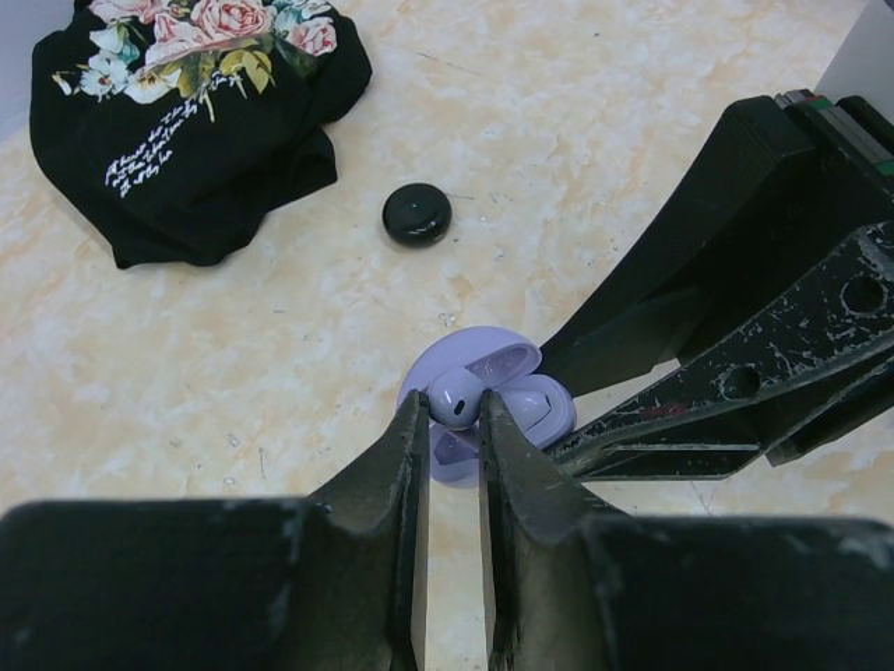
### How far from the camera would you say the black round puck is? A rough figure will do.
37 cm.

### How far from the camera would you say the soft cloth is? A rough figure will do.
36 cm.

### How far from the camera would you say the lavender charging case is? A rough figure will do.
15 cm.

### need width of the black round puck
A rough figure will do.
5 cm.

